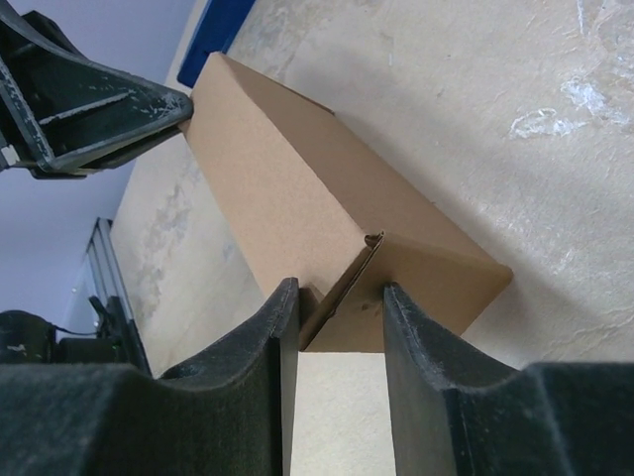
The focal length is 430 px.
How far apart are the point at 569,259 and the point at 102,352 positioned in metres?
0.482

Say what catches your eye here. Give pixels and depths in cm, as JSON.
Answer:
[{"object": "box", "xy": [297, 188], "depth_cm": 16.1}]

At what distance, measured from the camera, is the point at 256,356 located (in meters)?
0.083

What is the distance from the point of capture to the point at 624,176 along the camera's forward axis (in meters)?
0.156

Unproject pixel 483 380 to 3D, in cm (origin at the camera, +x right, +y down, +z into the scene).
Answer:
(2.7, 2.3, 6.7)

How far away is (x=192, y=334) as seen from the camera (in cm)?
41.6

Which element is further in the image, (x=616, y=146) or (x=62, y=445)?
(x=616, y=146)

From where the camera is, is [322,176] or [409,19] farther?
[409,19]

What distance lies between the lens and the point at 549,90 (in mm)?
184

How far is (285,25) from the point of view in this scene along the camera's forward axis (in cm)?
37.0

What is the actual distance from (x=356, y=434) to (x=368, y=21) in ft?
0.856

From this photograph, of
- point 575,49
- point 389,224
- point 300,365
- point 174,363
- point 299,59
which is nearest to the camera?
point 300,365

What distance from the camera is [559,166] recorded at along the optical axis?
0.577ft

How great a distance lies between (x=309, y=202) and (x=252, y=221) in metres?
0.037

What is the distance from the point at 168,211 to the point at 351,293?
0.417m

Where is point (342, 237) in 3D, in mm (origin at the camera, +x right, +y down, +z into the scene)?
(8, 0, 137)

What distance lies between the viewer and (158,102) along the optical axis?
9.81 inches

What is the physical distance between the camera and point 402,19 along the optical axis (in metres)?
0.263
